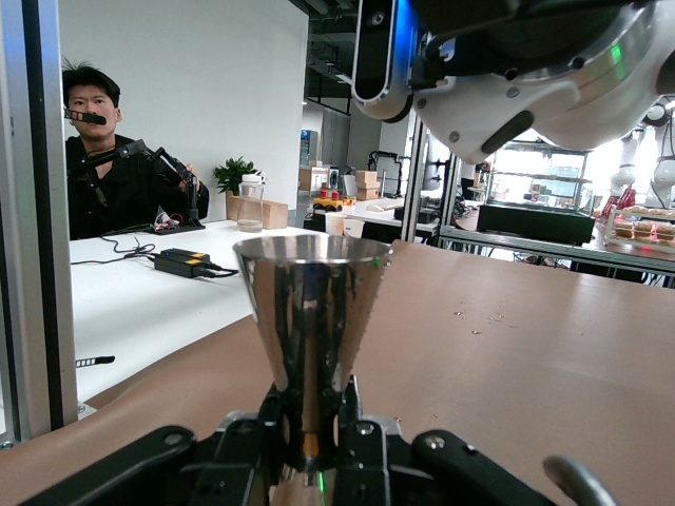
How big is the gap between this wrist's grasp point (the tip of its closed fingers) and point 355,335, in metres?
0.06

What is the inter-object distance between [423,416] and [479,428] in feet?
0.19

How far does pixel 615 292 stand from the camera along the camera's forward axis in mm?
1044

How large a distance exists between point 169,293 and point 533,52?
707mm

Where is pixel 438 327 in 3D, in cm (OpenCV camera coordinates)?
(16.7, 11.9, 69.9)

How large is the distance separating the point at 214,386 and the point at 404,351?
0.27 metres

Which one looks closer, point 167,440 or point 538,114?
point 167,440

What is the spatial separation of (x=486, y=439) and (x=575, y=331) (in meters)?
0.43

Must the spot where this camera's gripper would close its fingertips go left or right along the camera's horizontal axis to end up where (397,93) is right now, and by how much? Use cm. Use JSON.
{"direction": "right", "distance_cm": 4.4}

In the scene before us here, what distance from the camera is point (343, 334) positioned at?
0.11 m

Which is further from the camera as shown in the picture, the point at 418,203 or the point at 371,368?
the point at 418,203

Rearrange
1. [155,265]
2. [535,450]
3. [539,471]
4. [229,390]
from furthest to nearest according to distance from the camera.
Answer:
[155,265] > [229,390] > [535,450] > [539,471]

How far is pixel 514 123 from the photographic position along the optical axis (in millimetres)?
239

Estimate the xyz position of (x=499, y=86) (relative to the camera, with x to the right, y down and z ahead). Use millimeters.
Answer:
(92, -99, 236)

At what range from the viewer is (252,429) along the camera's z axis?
0.385 feet

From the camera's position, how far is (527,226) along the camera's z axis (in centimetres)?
185.4

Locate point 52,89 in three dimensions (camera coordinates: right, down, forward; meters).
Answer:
(-0.208, -0.122, 0.292)

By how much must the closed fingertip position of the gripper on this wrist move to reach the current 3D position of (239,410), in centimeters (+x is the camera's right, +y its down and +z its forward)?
(-9.2, 9.3, 25.0)

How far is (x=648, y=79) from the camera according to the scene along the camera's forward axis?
234 millimetres

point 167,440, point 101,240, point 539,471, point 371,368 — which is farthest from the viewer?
point 101,240

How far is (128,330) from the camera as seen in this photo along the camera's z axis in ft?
1.95

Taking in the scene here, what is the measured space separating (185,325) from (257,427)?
1.821 feet

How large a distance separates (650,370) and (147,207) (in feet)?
4.43

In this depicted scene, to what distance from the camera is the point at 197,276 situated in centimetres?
86.7

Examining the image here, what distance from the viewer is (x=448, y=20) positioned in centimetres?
18.6

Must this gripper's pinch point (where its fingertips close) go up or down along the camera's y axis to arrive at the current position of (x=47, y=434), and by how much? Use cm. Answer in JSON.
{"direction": "down", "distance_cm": 8.5}

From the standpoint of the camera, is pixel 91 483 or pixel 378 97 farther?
pixel 378 97
